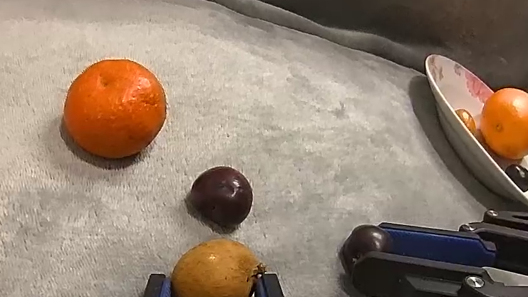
Prompt: From the camera's point of view, is the small orange seen at (114, 104) or the brown round fruit seen at (215, 274) farther away?
Response: small orange

Prompt: To pick up the small orange seen at (114, 104), how wide is it across (cm)? Round it. Just the number.
Response: 4

Prompt: need distance the brown round fruit seen at (215, 274) to the small orange seen at (114, 104)
Use cm. Round it. Just the number.
Response: 7

